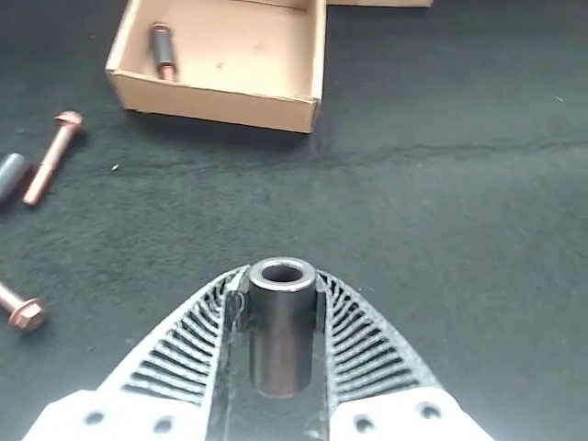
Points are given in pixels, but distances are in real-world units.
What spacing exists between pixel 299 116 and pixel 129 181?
0.141 m

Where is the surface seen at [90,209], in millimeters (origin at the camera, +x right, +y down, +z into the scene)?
(-146, -4, 305)

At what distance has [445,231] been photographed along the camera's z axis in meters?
0.321

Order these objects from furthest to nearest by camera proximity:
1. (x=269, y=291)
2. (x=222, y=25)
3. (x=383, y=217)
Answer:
1. (x=222, y=25)
2. (x=383, y=217)
3. (x=269, y=291)

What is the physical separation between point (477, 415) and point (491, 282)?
0.305 feet

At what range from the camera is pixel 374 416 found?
75 millimetres

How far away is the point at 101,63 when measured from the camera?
37.8 cm

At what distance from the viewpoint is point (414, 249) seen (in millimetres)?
311

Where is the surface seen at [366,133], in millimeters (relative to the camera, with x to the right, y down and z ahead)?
(66, -71, 363)

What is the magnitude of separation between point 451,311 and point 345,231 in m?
0.092

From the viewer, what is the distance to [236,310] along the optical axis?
0.118 m

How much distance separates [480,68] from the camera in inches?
16.46

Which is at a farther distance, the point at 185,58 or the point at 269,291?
the point at 185,58

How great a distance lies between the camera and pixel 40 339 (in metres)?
0.258

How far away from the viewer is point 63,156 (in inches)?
12.81

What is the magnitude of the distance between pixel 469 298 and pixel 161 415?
0.269 metres

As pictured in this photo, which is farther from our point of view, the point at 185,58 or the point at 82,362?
the point at 185,58

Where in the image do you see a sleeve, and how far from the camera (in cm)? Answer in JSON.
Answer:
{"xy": [280, 326], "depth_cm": 11.9}
